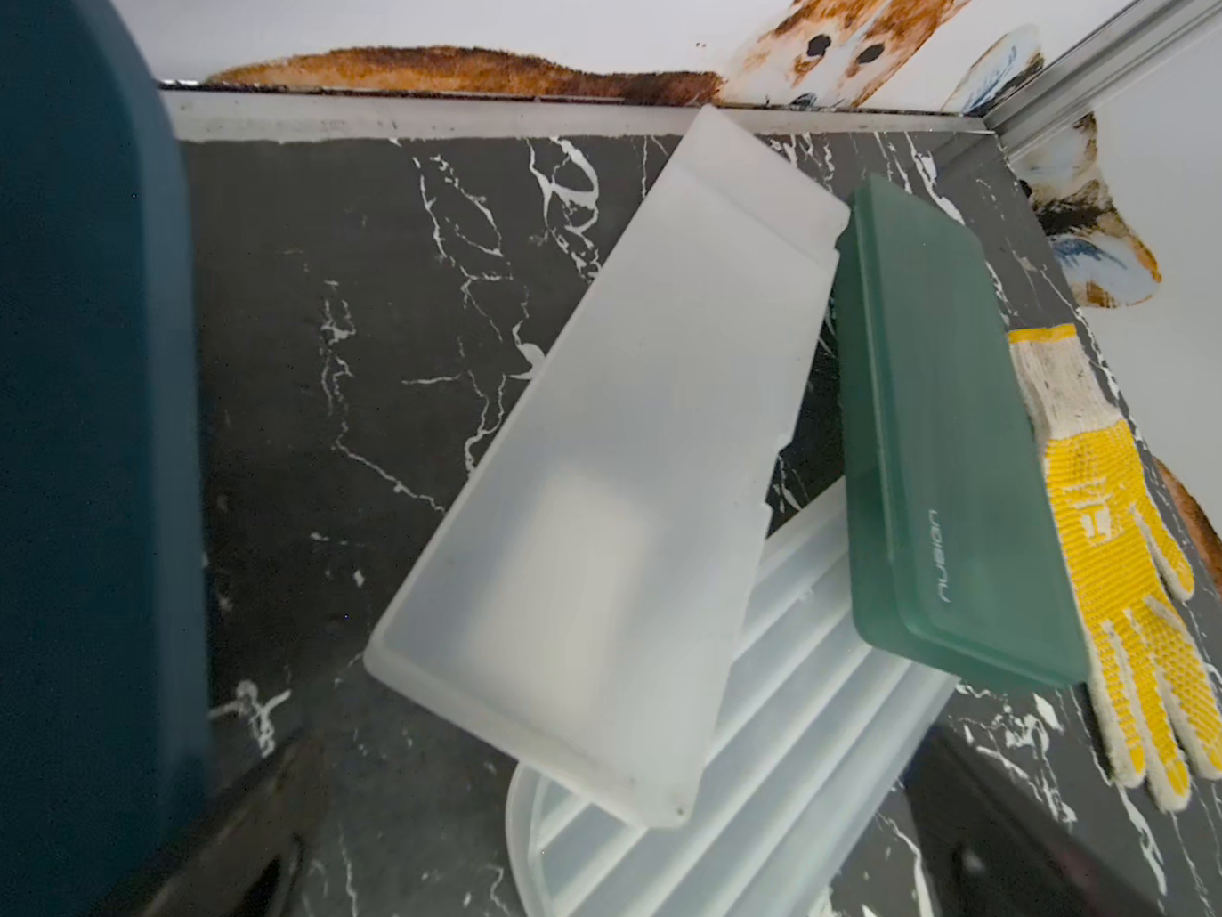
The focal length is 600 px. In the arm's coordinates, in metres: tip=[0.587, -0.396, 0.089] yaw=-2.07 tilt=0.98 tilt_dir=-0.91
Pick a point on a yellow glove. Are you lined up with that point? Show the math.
Yellow glove: pixel (1152, 692)
Where the gripper would land if it went straight down: (573, 749)
Gap right in the image ≈ 0.338 m
Gap up in the image ≈ 0.007 m
Image right, in the arm's axes = (cos(yaw), sin(yaw)) = (cos(-2.07), sin(-2.07)) = (-0.479, -0.878)
Image up, in the arm's axes = (-sin(yaw), cos(yaw)) = (0.878, -0.479)
Move = gap right × image right + gap up × image up = 0.338 × (-0.479, -0.878) + 0.007 × (0.878, -0.479) = (-0.156, -0.300) m
Goal = tip + move = (0.587, -0.396) + (-0.156, -0.300) = (0.431, -0.696) m
Length of the move = √((-0.156)² + (-0.300)²) = 0.338 m
Lined up (within 0.02 m)? 0.338 ≥ 0.02, so no
